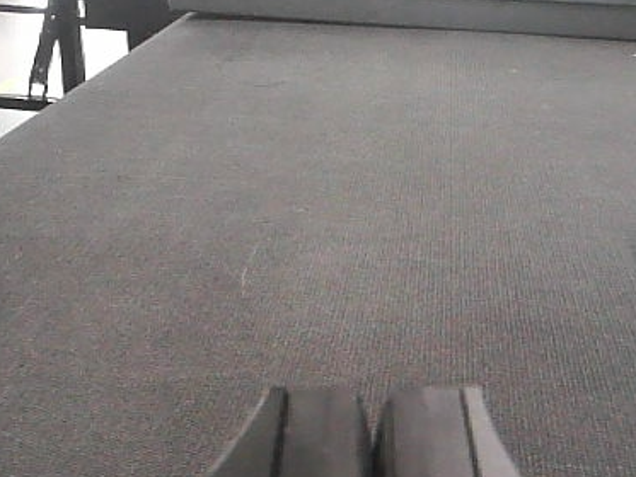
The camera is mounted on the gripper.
The camera is separated from pixel [599, 305] by 0.424 metres.
In the real scene, pixel [599, 305] and pixel [72, 336] are separated by 0.255 metres, point to point.
Along the camera's viewing axis, pixel [486, 355] is 0.384 metres out.
Looking through the camera, pixel [130, 58] is about 0.853 metres away.
The camera is separated from pixel [213, 96] by 0.737 metres.
Pixel [213, 96] and pixel [4, 355] sit about 0.402 metres from each other.
